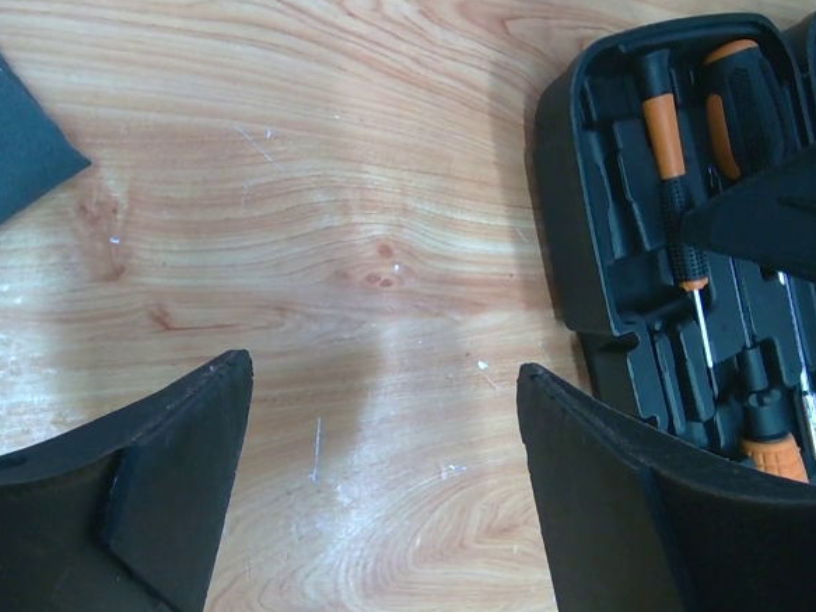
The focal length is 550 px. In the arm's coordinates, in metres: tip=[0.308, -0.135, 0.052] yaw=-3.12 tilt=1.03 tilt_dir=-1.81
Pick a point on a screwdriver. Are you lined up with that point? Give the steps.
Screwdriver: at (654, 84)
Going straight down, the gripper lands at: (335, 368)
Error right in the image ≈ 0.113 m
Error up in the image ≈ 0.112 m
Image right, in the arm's axes = (cos(yaw), sin(yaw)) = (cos(-3.12), sin(-3.12)) = (-1.000, -0.022)
Image up, in the arm's axes = (-sin(yaw), cos(yaw)) = (0.022, -1.000)
Move = error right * image right + error up * image up = 0.113 * (-1.000, -0.022) + 0.112 * (0.022, -1.000) = (-0.111, -0.114) m
Goal = tip + move = (0.308, -0.135) + (-0.111, -0.114) = (0.197, -0.249) m
Length of the move = sqrt((-0.111)^2 + (-0.114)^2) = 0.159 m
Lined up (within 0.02 m)? 0.159 >= 0.02, so no
